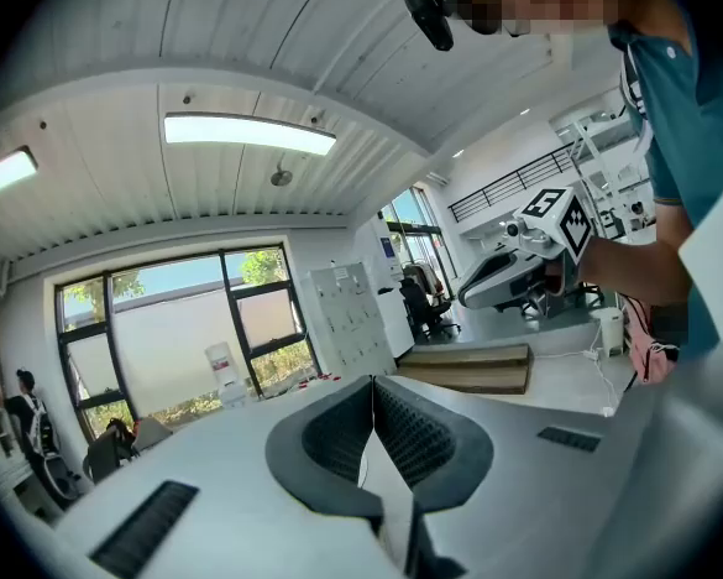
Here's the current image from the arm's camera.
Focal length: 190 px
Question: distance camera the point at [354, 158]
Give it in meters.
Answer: 2.251m

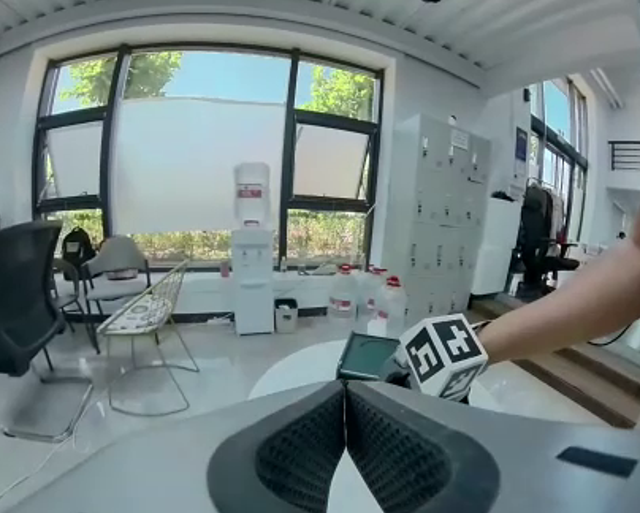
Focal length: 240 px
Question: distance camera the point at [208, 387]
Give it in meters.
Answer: 1.381m

